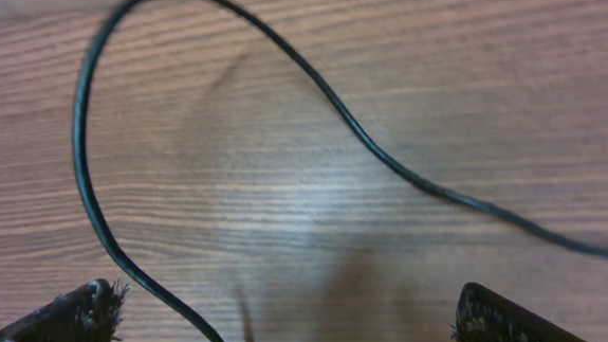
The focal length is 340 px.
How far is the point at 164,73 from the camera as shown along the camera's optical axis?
0.740 feet

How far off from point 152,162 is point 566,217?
0.774 ft

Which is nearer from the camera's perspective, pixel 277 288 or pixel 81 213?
pixel 277 288

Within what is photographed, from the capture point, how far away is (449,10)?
0.213 meters

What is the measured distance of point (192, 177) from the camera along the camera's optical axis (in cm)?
20.8

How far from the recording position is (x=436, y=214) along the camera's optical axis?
18.9 cm

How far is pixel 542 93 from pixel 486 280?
0.109 meters

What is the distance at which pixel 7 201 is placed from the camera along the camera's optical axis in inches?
8.59

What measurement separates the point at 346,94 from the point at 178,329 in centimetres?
16.8

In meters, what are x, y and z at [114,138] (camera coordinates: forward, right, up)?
(0.220, -0.124, 0.022)

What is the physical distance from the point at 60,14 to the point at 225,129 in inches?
6.29

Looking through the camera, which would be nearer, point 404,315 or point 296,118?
point 404,315

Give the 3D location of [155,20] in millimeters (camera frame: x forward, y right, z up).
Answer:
(235, -103, 105)

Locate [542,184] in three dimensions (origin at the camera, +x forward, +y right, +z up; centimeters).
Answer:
(18.6, 12.8, -0.7)

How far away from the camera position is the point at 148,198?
20.8 centimetres

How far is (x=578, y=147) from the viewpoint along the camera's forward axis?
18.8 cm

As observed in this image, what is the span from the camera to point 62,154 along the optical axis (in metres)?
0.221

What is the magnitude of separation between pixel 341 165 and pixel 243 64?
9.2 centimetres

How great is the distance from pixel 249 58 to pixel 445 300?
7.16 inches

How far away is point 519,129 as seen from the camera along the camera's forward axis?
0.194 meters

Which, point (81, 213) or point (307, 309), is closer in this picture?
point (307, 309)
